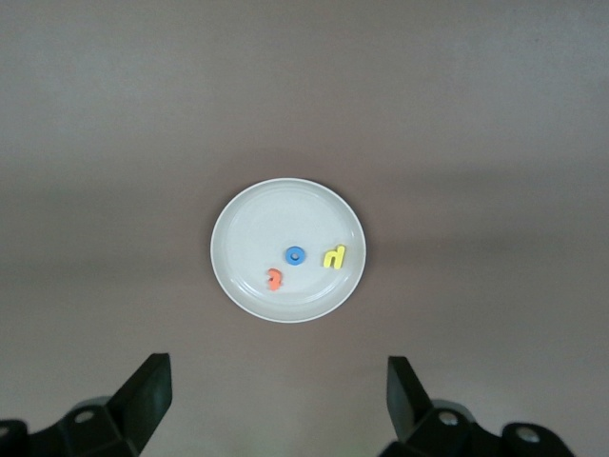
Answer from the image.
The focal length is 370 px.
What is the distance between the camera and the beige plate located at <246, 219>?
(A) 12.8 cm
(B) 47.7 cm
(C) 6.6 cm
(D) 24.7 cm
B

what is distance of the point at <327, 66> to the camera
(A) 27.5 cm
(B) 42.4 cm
B

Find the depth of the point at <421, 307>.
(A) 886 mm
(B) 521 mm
B

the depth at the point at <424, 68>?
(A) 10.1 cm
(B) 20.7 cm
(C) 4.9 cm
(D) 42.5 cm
D

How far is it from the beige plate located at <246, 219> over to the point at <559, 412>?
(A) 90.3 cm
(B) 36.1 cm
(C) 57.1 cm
C

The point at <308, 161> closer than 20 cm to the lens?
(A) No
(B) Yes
A

